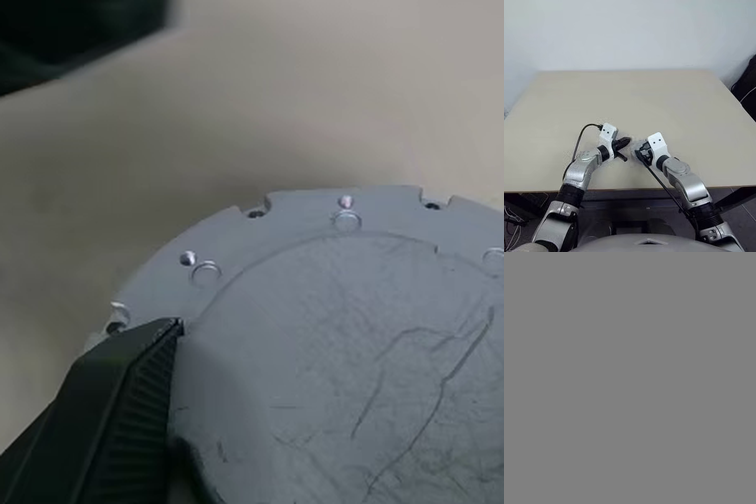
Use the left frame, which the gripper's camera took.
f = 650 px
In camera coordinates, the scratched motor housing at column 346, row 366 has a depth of 90 mm.
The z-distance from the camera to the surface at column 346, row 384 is 89 mm.
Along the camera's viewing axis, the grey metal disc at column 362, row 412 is 86 mm out.
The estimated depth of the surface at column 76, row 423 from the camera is 69 mm.
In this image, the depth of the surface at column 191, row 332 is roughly 97 mm.
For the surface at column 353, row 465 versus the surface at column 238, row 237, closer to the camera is the surface at column 353, row 465.
